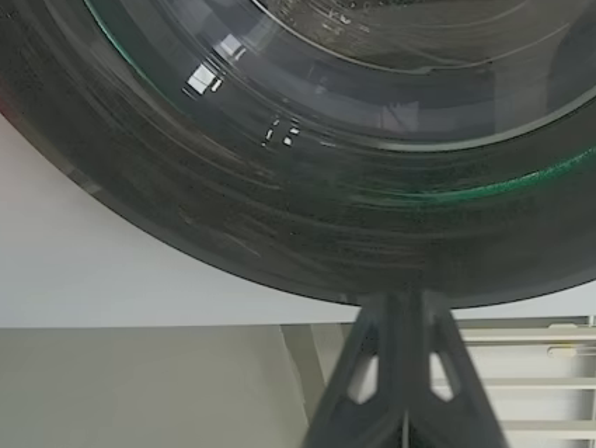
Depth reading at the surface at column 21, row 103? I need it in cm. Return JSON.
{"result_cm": 37.1}
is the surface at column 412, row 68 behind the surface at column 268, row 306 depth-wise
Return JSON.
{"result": false}
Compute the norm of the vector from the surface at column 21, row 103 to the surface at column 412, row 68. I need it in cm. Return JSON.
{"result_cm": 20.7}
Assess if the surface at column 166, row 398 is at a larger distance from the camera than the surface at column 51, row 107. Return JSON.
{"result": true}
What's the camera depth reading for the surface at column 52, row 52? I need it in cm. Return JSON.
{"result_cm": 35.3}
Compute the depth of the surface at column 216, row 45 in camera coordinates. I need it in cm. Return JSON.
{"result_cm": 39.0}
